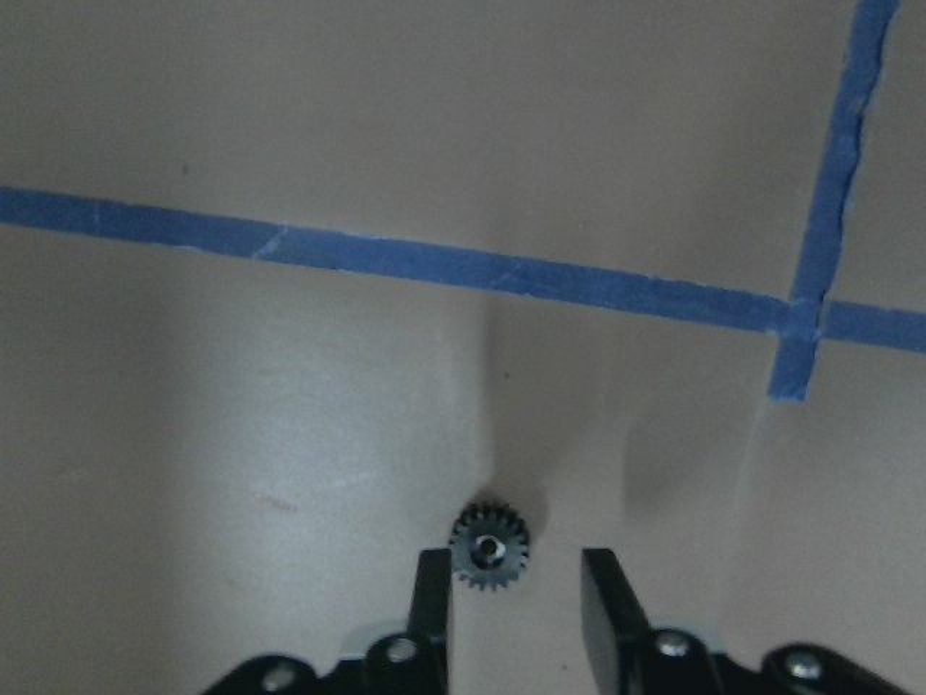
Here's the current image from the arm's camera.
> how far forward along the approach axis is the small dark toothed bearing gear relative to the finger tips
(A) 2.6 cm (B) 4.5 cm
A
> With depth held fixed, what translation aligns the gripper with the small dark toothed bearing gear, in cm?
Left by 0.5 cm; up by 0.2 cm.
